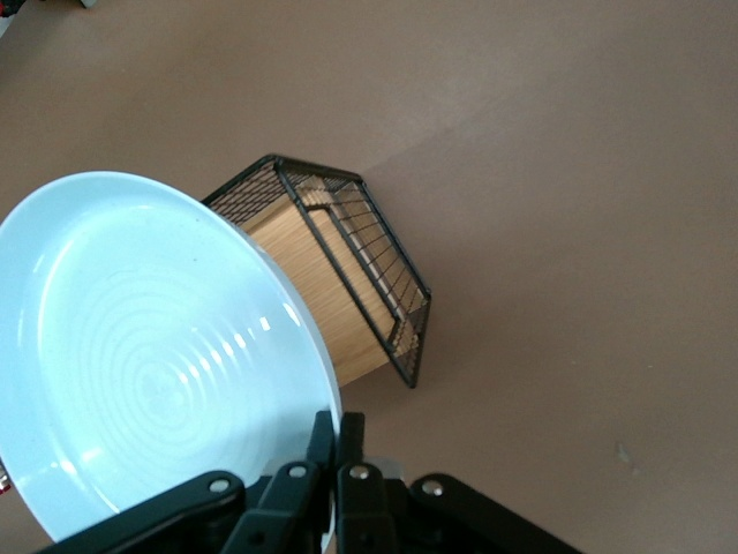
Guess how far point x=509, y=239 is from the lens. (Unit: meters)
0.475 meters.
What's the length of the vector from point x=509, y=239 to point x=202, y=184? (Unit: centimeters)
35.5 centimeters.
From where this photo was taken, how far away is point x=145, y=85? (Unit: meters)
0.509 meters.
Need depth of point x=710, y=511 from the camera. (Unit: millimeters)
493 millimeters.
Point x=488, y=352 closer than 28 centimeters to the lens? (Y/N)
N.
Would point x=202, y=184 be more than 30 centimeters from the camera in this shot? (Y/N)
Y.
